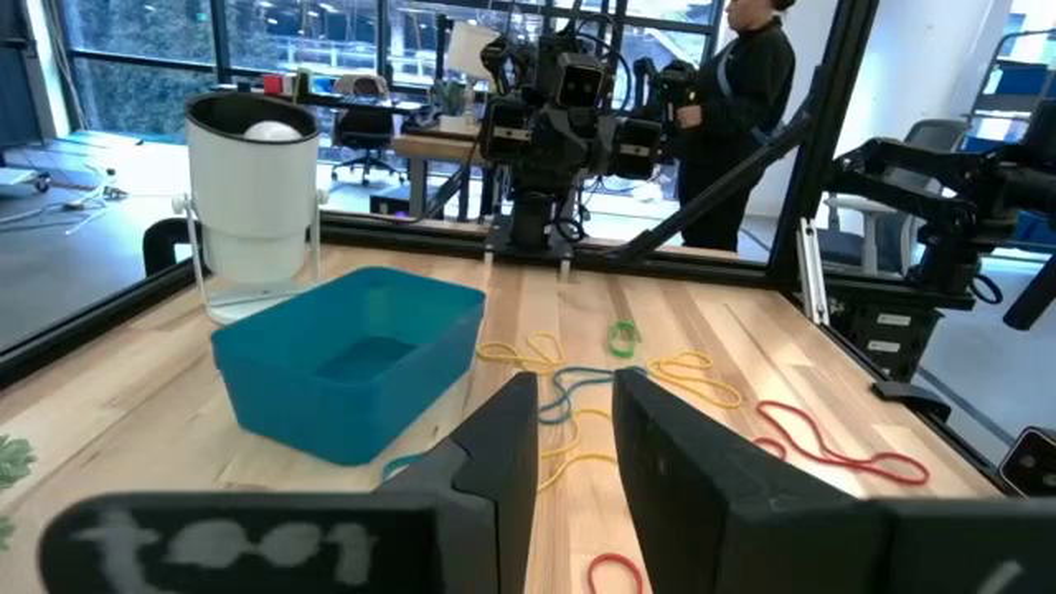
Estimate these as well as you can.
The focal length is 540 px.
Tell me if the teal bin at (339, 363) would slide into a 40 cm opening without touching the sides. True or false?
True
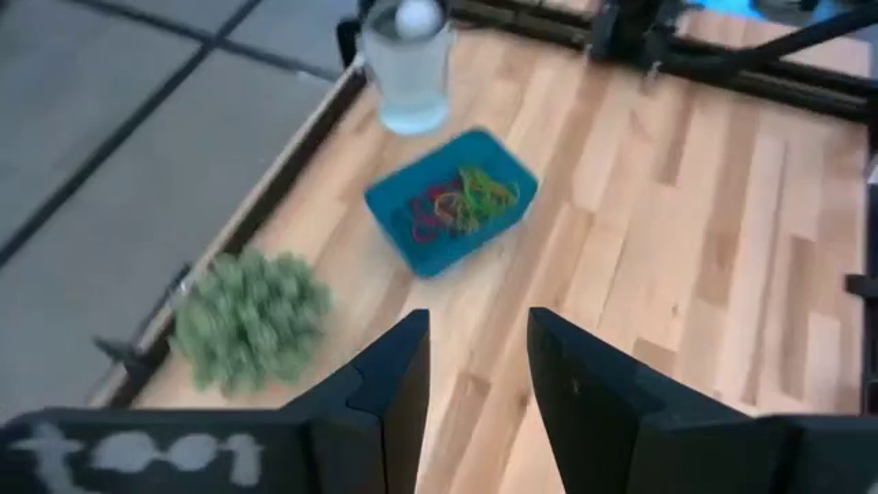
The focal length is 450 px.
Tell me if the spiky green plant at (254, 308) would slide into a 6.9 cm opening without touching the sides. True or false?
False
